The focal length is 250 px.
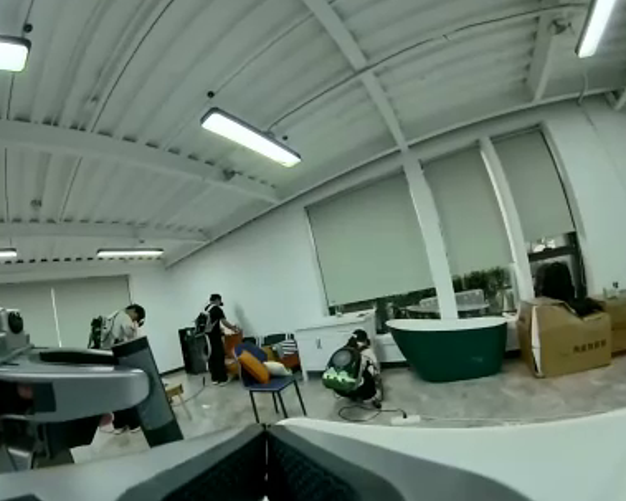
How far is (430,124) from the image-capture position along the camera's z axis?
277.2 cm

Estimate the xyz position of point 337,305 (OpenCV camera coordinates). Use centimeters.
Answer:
(36.6, 77.0, 353.9)

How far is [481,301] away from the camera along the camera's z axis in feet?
9.149

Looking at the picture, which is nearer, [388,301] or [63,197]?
[63,197]

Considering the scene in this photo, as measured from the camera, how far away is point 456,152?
298.0 cm

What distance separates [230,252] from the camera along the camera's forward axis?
4368 millimetres

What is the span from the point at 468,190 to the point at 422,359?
80.65 inches

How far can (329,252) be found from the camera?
143.24 inches

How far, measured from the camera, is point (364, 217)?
11.375 feet

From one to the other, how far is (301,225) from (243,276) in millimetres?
1380

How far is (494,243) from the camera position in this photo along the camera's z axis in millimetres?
2740

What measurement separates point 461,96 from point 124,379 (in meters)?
3.427

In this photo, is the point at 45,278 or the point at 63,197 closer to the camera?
the point at 63,197

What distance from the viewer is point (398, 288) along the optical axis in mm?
3215

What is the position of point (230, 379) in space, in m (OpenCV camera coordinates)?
(-1.281, 2.025, 3.450)

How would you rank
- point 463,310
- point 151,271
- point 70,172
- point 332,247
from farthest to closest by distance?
point 151,271, point 332,247, point 463,310, point 70,172

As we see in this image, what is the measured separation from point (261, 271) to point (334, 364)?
7.836 feet

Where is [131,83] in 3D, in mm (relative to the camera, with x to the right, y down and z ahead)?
(-1189, -1242, 1371)

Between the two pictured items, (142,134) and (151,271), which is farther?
(151,271)

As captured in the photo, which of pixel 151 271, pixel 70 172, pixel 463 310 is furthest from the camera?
pixel 151 271

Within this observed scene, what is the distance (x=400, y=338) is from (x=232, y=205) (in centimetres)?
303.3

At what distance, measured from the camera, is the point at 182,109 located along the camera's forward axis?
181.0cm

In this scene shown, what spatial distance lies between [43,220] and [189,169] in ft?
7.055
